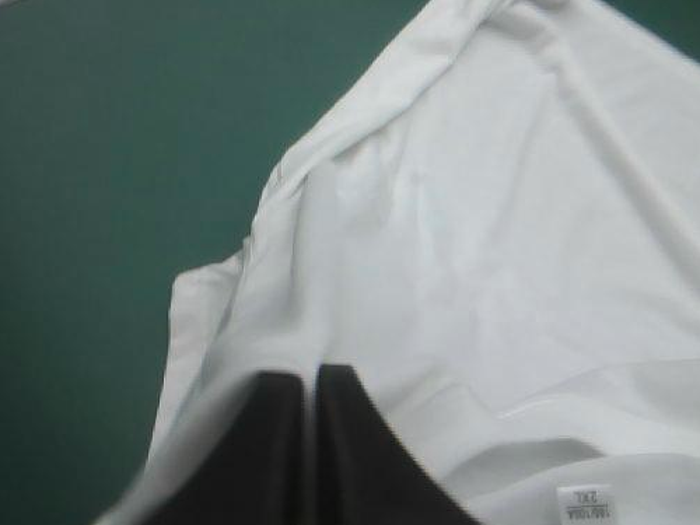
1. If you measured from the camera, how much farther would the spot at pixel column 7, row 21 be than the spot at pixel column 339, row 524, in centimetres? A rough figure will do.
Approximately 43 cm.
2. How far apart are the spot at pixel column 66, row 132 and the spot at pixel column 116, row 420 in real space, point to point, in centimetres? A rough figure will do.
About 21 cm.
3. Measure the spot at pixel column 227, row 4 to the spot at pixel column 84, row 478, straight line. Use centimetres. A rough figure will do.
Around 37 cm.
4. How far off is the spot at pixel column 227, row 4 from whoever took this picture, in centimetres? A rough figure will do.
Roughly 54 cm from the viewpoint.
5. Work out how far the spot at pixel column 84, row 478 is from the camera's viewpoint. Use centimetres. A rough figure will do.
Roughly 36 cm from the viewpoint.
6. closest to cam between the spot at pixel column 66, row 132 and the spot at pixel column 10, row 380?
The spot at pixel column 10, row 380 is closer to the camera.
